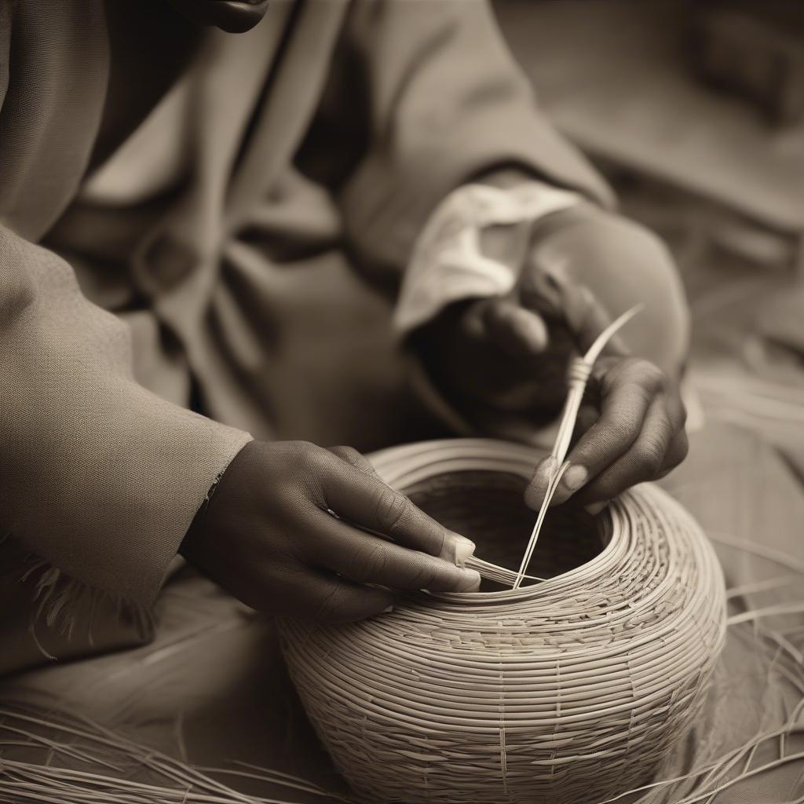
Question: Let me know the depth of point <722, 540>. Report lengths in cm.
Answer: ~80.8 cm.

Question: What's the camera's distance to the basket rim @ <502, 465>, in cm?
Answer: ~71.1 cm.

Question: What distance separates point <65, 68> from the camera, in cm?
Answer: ~66.5 cm.

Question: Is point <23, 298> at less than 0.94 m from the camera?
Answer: Yes.

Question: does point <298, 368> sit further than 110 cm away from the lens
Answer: No.

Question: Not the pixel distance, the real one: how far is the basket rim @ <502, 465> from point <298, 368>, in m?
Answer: ~0.167 m.

